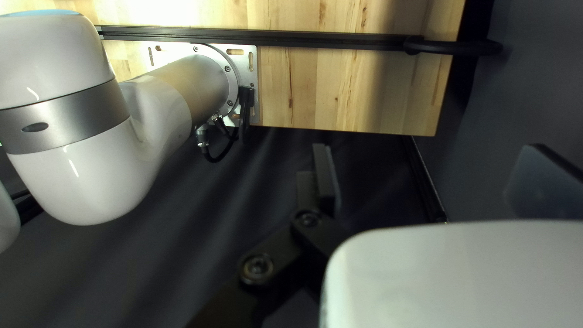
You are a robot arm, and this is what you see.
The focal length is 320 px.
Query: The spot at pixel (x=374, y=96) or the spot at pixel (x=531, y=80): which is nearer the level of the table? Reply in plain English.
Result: The spot at pixel (x=374, y=96) is lower.
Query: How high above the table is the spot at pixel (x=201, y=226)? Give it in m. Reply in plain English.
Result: It's 0.030 m up.
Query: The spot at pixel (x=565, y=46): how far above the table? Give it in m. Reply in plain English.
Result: It's 0.072 m up.
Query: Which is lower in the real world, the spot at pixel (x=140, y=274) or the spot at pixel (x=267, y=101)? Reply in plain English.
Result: It's the spot at pixel (x=267, y=101).
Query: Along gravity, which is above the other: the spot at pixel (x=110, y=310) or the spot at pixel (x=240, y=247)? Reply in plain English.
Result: The spot at pixel (x=110, y=310) is higher.
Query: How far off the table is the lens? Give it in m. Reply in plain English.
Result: It's 0.501 m up.
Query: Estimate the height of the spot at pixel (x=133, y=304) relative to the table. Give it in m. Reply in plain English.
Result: Its height is 0.216 m.
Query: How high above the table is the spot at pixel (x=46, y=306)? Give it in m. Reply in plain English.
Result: Its height is 0.244 m.
